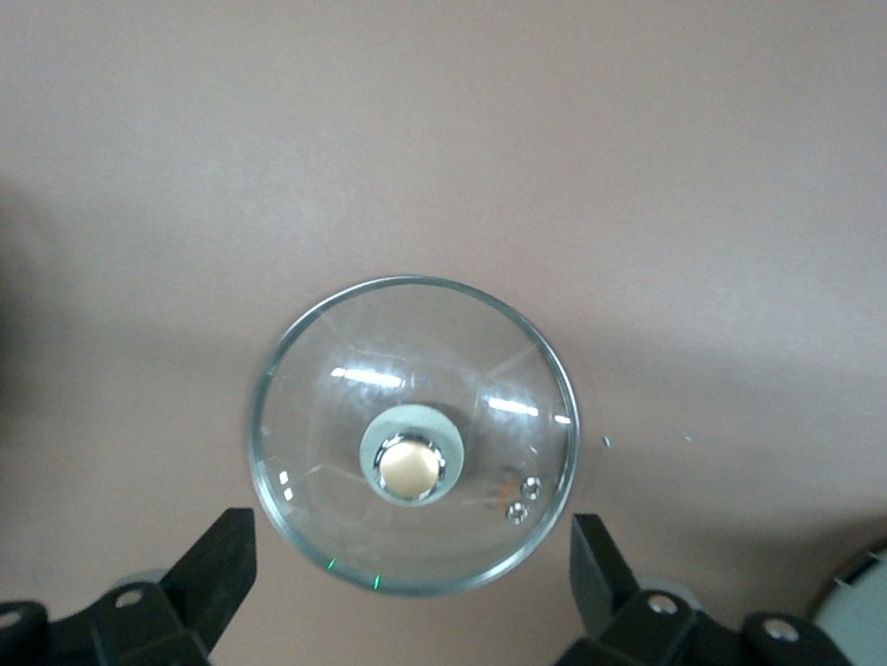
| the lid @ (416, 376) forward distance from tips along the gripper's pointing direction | 230 millimetres |
